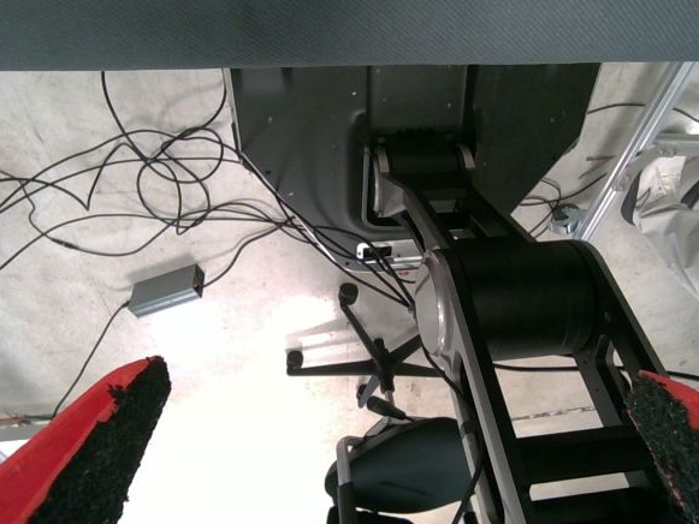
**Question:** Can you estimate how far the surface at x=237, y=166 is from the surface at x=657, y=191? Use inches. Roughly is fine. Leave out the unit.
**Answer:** 44

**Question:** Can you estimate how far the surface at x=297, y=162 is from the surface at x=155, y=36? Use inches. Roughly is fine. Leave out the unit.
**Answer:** 28

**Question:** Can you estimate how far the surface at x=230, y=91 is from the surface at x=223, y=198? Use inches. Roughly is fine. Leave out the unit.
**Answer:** 20

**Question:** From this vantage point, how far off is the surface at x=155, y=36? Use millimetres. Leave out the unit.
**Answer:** 126

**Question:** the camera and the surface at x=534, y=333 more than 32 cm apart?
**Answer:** yep

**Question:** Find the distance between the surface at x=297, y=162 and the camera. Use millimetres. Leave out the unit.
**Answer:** 821

